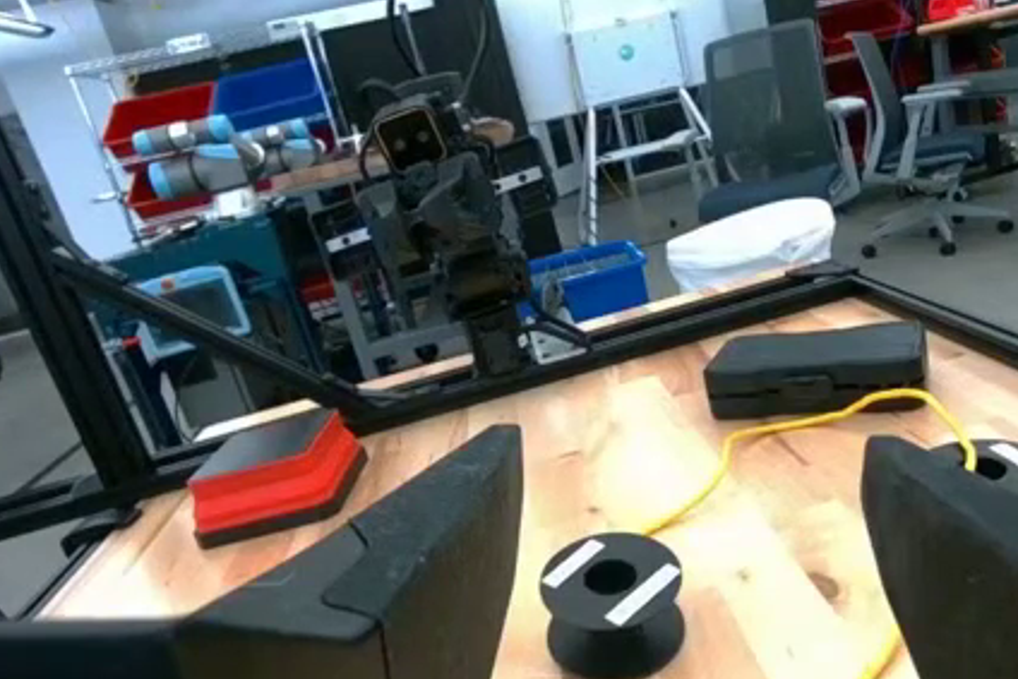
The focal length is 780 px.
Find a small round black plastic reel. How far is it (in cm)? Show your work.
Location: (613, 574)
Opposite edges: (546, 607), (675, 607)
Span in pixels = 675 - 546 = 129 px
Actual span ~ 5.9 cm
Depth = focal length * actual span / span in pixels = 780 * 5.9 / 129 = 35.7 cm
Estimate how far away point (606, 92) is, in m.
4.733
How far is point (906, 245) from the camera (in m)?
3.654
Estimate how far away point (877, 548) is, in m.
0.101
